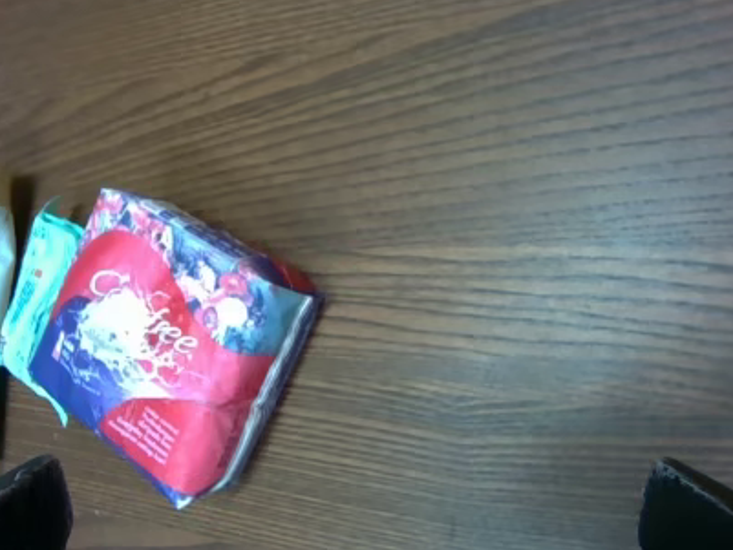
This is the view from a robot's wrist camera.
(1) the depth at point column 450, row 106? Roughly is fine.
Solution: 12 inches
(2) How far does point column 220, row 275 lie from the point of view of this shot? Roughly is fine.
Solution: 11 inches
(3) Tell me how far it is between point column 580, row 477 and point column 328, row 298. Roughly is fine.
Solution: 6 inches
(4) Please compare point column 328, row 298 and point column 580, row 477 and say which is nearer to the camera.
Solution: point column 580, row 477
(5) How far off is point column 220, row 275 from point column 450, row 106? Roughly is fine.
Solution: 6 inches
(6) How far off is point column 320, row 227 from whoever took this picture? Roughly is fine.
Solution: 13 inches
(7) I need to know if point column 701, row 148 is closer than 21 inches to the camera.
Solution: yep
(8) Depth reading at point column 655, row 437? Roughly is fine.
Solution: 10 inches
